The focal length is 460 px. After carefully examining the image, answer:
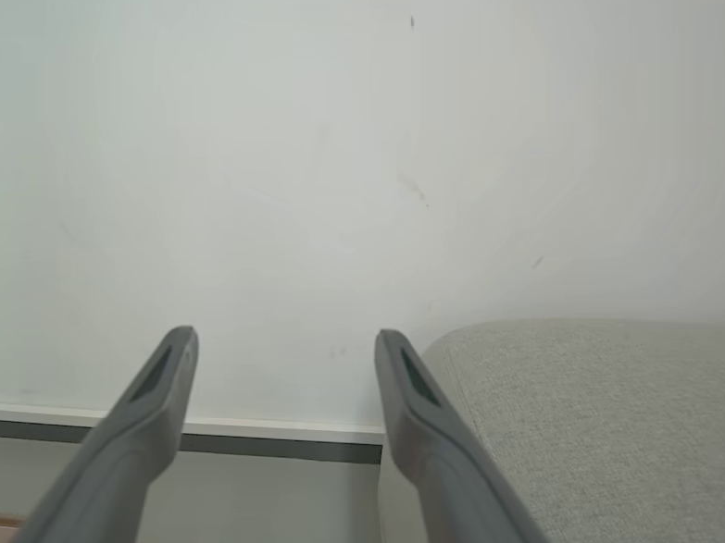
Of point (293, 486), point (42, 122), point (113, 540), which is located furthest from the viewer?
point (293, 486)

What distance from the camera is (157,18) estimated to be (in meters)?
0.45

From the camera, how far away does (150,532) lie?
541mm

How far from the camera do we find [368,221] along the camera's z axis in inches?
21.64

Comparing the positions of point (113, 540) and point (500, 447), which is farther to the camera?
point (500, 447)

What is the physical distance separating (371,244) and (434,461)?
492 mm

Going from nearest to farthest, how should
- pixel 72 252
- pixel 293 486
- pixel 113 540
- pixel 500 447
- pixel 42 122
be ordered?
pixel 113 540 → pixel 500 447 → pixel 42 122 → pixel 72 252 → pixel 293 486

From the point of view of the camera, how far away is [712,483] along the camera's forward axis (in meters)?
0.26

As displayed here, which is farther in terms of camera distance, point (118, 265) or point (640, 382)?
point (118, 265)

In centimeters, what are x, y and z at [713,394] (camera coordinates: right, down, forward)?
(24.0, 8.5, 33.3)

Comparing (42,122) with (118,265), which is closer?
(42,122)

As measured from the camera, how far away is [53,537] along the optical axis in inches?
1.98

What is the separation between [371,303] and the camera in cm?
59.4

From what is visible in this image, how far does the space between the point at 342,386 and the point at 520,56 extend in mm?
449

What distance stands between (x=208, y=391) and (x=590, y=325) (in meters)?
0.49

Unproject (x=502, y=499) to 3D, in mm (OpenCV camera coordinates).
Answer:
(20, 33, 66)

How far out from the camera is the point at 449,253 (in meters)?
0.57

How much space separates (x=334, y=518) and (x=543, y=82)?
59.2 cm

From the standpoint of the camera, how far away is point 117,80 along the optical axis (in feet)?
1.53

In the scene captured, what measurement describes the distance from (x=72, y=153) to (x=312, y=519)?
0.57 m

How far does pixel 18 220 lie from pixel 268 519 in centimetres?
52.2

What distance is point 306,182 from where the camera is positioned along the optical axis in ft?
1.73

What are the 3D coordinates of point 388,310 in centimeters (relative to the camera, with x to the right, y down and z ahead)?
(3.0, 5.1, 60.0)
